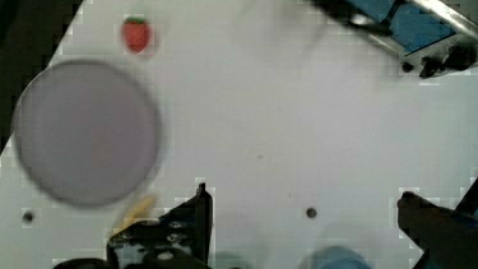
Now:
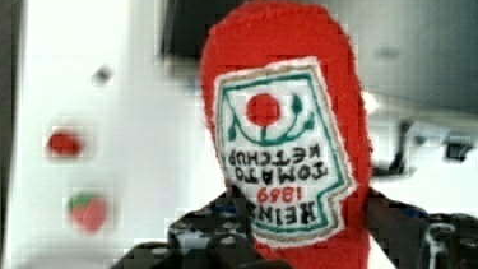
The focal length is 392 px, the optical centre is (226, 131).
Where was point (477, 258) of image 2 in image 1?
on the gripper
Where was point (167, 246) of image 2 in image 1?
on the gripper
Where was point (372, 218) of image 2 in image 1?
moved
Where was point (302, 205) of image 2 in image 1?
out of view
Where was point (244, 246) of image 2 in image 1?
on the gripper
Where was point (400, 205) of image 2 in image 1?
on the gripper
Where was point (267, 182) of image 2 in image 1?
out of view
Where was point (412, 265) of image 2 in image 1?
on the gripper
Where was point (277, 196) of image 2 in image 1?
out of view
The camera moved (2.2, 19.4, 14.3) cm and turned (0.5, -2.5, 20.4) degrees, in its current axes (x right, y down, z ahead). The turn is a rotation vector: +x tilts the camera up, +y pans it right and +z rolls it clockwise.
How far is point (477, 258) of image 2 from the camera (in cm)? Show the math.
Match in image 1: it moves with the camera, so can't triangulate
Depth ~ 10.3 cm
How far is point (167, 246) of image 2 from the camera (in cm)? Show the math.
Match in image 1: it moves with the camera, so can't triangulate
Depth ~ 10.6 cm
